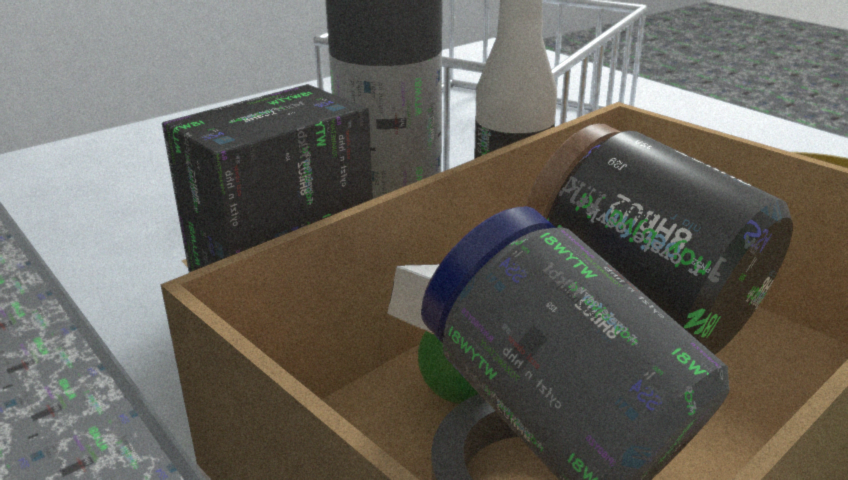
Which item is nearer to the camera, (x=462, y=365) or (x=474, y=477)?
(x=462, y=365)

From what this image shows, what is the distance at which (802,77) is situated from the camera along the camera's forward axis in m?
3.845

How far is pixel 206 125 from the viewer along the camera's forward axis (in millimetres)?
431

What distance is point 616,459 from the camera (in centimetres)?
26.3

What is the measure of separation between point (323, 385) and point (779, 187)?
1.076 ft

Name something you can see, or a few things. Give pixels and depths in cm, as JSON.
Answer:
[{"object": "jar", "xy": [570, 350], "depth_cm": 27.8}]

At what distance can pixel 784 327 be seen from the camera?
0.546 meters

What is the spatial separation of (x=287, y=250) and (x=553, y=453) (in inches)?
7.74

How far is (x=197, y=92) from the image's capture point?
337.8 cm

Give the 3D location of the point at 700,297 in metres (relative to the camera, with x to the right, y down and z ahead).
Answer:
(0.121, 0.025, 0.343)

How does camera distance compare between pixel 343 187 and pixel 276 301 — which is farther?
pixel 343 187

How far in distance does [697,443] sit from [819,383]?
10.6 centimetres

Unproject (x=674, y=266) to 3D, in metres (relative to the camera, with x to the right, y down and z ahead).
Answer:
(0.111, 0.012, 0.349)

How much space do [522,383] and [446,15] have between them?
154.20 inches

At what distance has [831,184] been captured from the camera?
19.67 inches

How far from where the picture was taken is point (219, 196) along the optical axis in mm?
411

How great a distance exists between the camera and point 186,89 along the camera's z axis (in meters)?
3.344

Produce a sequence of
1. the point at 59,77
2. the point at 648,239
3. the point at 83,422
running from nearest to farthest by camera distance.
the point at 648,239 < the point at 83,422 < the point at 59,77
